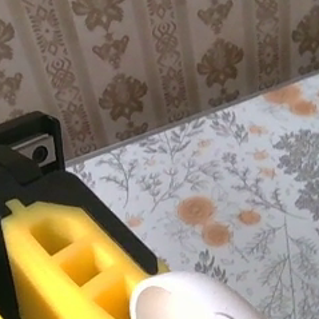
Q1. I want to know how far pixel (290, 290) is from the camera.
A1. 46.7 cm

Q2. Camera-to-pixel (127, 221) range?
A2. 55.9 cm

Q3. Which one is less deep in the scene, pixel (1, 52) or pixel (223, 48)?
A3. pixel (1, 52)

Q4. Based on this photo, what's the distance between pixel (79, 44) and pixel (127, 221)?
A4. 23.2 cm

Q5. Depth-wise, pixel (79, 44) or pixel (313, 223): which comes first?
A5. pixel (313, 223)

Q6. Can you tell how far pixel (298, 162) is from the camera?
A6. 58.7 cm

